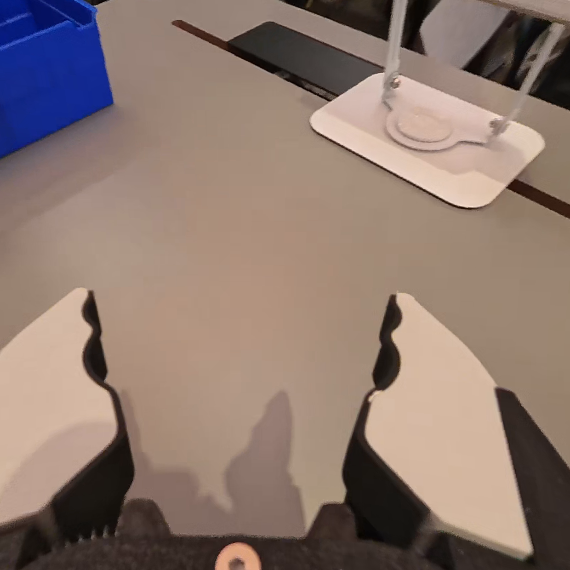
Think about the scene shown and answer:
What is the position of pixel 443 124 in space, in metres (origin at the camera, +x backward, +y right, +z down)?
(-0.466, 0.174, -0.179)

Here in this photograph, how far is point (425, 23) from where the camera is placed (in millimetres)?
1620

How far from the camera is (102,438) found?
6.4 cm

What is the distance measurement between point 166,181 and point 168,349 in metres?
0.21

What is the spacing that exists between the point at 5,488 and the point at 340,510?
2.17 inches

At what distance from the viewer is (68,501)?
0.179 feet

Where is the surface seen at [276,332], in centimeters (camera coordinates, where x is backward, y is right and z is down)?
(-30.7, -1.1, 4.1)

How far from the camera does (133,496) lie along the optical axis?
0.23 m

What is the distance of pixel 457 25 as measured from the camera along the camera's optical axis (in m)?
1.54

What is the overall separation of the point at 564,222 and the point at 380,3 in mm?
2680

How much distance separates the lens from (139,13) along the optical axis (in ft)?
2.11

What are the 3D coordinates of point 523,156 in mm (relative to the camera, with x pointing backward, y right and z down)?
(-451, 252, -135)

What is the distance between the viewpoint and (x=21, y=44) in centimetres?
36.3

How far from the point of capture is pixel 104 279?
0.33 m

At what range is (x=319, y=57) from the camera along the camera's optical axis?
0.57 meters
